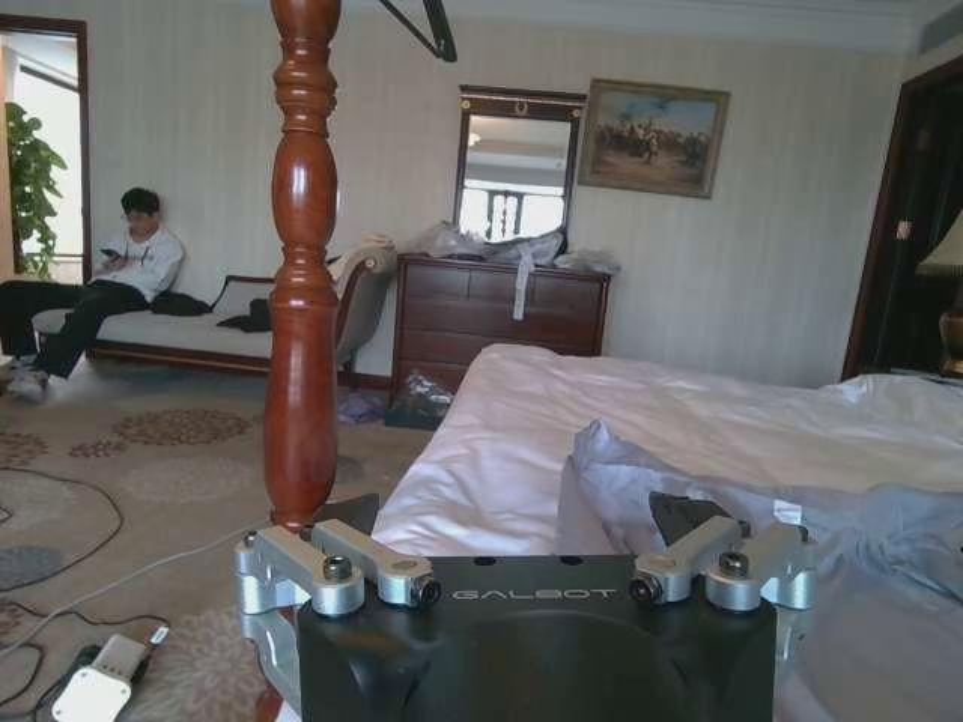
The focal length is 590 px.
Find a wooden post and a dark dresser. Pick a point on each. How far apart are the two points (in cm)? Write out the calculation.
Wooden post: pixel (303, 390), depth ≈ 75.9 cm
Dark dresser: pixel (456, 304), depth ≈ 331.4 cm
Difference in the image plane ≈ 39.4 cm
Depth difference = 331.4 - 75.9 = 255.5 cm
Straight-line distance = √(difference in the image plane² + depth difference²) = √(39.4² + 255.5²) = 258.5 cm
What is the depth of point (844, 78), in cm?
342.8
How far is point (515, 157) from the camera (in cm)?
359.1
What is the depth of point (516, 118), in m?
3.55
